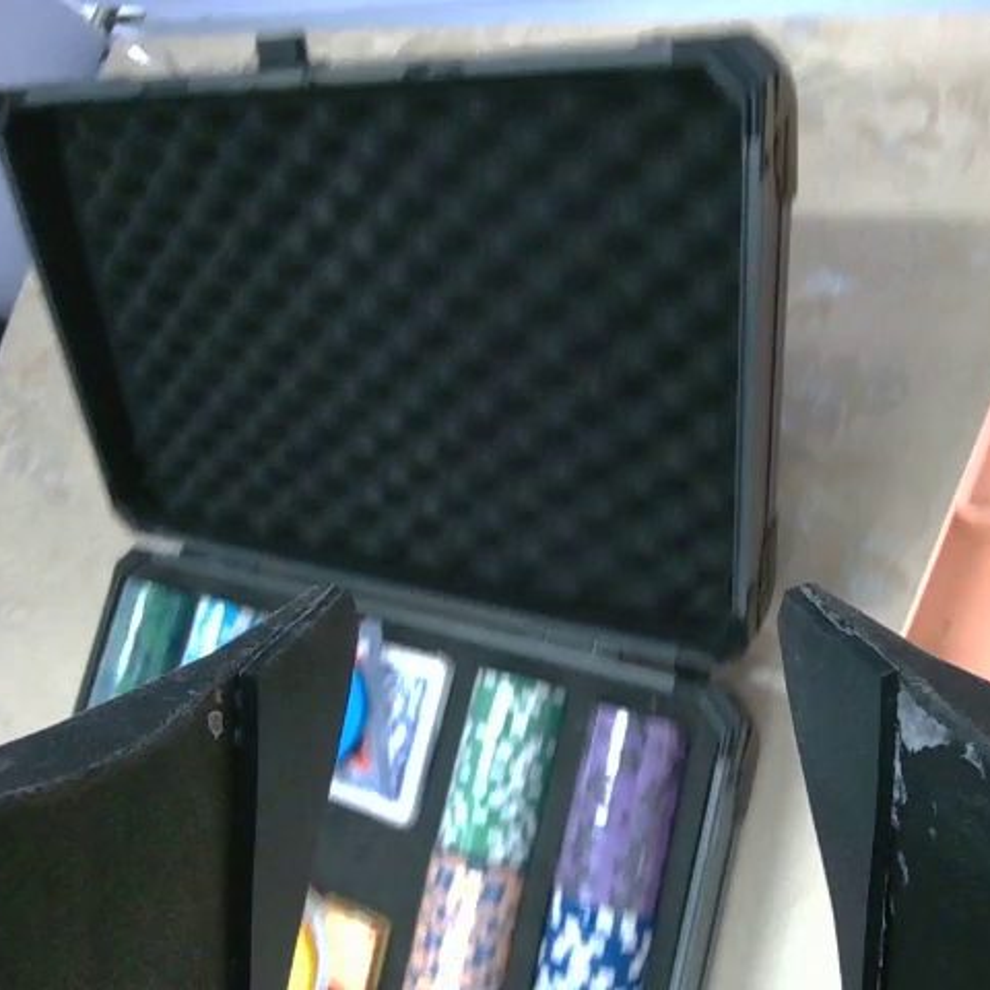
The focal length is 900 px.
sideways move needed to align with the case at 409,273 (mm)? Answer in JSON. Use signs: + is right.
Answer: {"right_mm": -61}
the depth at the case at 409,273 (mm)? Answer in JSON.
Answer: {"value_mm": 336}
